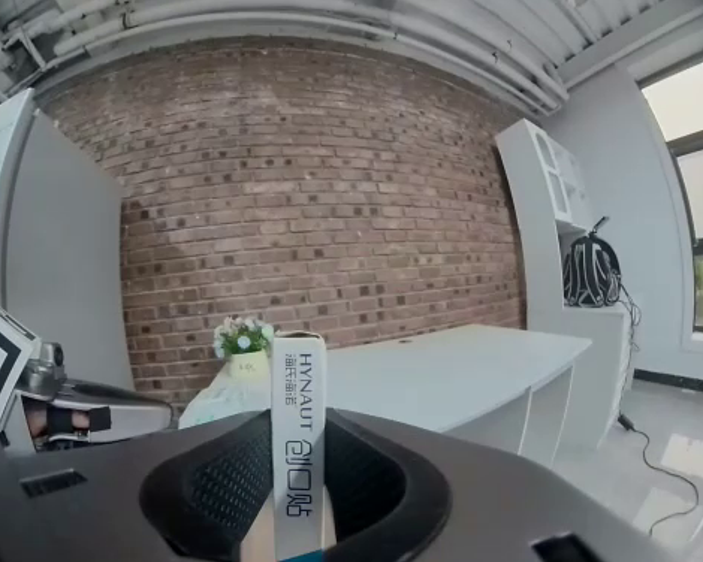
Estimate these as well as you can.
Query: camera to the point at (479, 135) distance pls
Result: 54.1 in
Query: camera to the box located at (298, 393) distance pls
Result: 3.4 in
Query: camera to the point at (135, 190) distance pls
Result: 25.5 in
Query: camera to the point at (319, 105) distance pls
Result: 38.1 in
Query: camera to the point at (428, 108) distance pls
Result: 48.2 in
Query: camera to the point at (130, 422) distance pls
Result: 4.3 in
